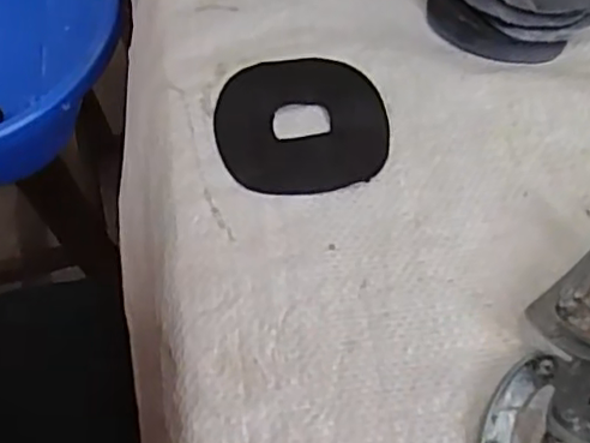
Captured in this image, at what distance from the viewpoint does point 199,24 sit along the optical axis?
0.379 m

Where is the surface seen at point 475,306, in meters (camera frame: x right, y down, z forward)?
(0.074, 0.034, 0.305)

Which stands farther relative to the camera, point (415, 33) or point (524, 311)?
point (415, 33)

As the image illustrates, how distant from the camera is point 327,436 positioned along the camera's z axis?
11.03 inches

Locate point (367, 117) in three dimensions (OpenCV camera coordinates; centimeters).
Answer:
(3.5, -5.1, 34.9)

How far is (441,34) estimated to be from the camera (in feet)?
1.249

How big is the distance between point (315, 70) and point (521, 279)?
141 millimetres

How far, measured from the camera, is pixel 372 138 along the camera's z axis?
0.342 meters

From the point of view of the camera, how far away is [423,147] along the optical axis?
345 mm

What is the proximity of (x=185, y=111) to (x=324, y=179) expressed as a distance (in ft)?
0.260

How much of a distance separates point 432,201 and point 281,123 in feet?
0.261

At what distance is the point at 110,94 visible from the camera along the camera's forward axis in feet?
3.660

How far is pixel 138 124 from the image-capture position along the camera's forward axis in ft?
1.201

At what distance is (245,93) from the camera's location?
1.160 feet

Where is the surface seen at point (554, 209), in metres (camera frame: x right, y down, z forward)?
(0.118, -0.006, 0.332)

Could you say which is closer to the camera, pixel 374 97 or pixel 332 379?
pixel 332 379

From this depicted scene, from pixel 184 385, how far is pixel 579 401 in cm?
14.8

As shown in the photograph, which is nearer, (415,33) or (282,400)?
(282,400)

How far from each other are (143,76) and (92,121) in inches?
31.86

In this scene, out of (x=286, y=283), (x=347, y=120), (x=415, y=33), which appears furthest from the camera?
(x=415, y=33)

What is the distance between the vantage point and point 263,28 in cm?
37.5

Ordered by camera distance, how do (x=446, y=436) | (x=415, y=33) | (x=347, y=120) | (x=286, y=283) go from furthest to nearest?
(x=415, y=33), (x=347, y=120), (x=286, y=283), (x=446, y=436)

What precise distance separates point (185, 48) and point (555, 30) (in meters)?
0.194
